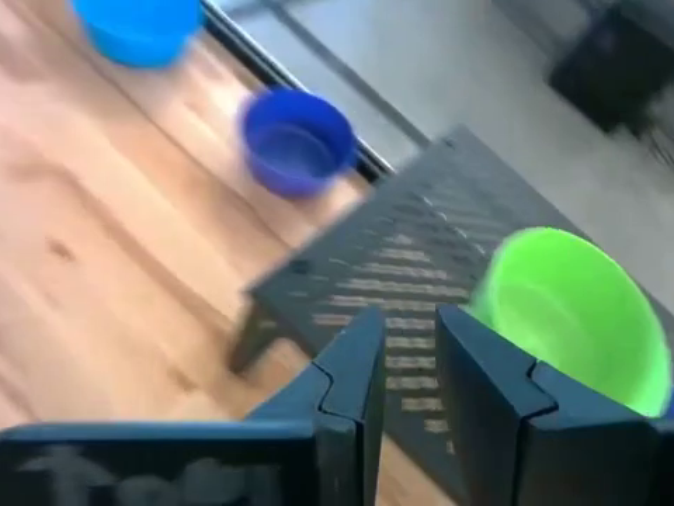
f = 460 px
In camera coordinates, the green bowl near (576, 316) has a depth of 29.5 cm.
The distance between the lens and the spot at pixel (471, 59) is 229.7 cm.
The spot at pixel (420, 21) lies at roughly 233.2 cm from the camera.
